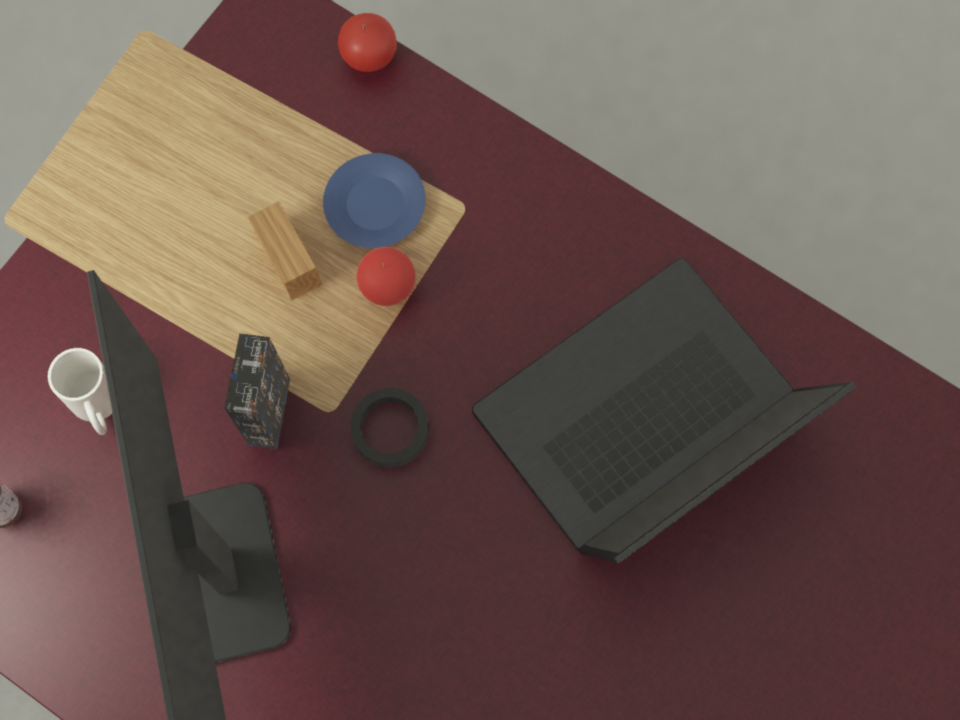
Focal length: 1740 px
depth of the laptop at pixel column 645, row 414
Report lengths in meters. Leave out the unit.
2.26
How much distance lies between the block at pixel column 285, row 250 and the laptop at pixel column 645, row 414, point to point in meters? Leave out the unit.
0.52
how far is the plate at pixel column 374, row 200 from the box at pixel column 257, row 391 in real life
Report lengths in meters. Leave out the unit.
0.38
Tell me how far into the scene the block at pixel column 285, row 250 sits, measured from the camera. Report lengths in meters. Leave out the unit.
2.29
